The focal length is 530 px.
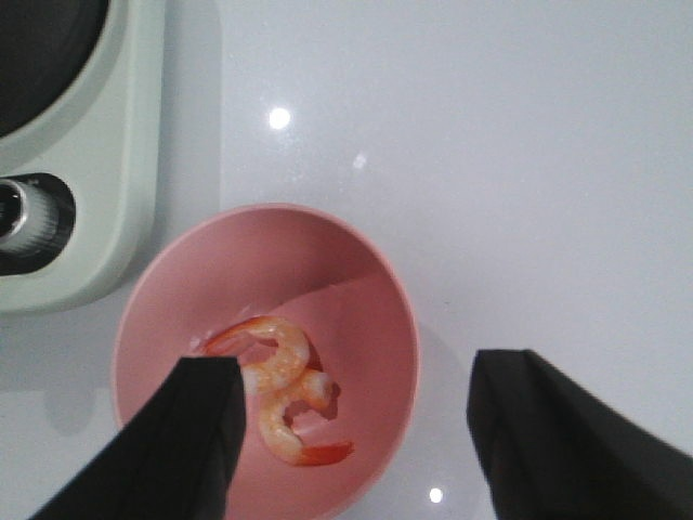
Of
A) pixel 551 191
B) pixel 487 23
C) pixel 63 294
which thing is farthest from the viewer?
pixel 487 23

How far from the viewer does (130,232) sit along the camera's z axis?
0.255m

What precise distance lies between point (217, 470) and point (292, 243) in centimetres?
17.1

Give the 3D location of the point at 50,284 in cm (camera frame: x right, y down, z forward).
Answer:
(-13.5, 1.7, 24.7)

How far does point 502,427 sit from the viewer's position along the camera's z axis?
8.5 centimetres

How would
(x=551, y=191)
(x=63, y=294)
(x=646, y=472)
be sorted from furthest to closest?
(x=551, y=191)
(x=63, y=294)
(x=646, y=472)

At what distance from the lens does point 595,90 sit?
0.920 feet

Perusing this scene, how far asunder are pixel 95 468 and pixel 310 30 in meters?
0.298

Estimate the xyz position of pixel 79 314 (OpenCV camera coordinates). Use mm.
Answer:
(-151, 38, 308)

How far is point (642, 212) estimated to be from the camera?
0.262m

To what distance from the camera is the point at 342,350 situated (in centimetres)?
26.3

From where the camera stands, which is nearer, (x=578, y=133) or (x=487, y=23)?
(x=578, y=133)

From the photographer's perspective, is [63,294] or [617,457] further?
[63,294]

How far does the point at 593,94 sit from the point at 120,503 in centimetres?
28.8

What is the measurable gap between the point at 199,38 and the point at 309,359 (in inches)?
8.42

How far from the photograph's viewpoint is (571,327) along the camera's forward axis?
0.256 m

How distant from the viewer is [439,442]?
0.836 feet

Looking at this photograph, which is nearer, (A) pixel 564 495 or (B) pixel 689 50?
(A) pixel 564 495

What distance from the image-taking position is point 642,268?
256mm

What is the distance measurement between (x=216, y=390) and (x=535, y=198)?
22.3 cm

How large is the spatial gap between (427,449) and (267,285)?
0.362 feet

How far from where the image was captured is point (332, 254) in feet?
0.813

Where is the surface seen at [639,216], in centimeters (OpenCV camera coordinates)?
(14.4, -1.5, 26.2)
